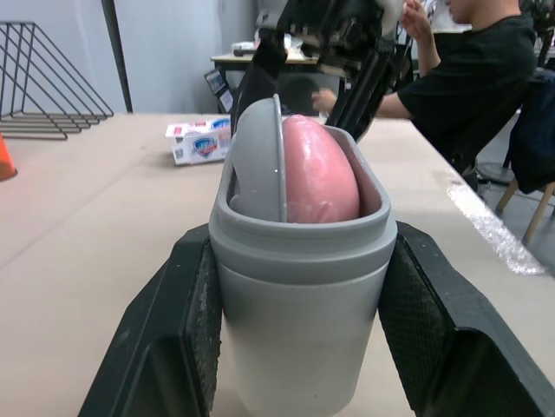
Question: I'd like the distance from the camera to the case @ x=299, y=287.
Answer: It's 65 millimeters away.

Question: Where along the depth axis is the pink soap @ x=316, y=174, counting from the camera?
Answer: Roughly 75 millimeters.

Question: i need the depth for the spot at x=150, y=142
Answer: Roughly 516 millimeters from the viewpoint.

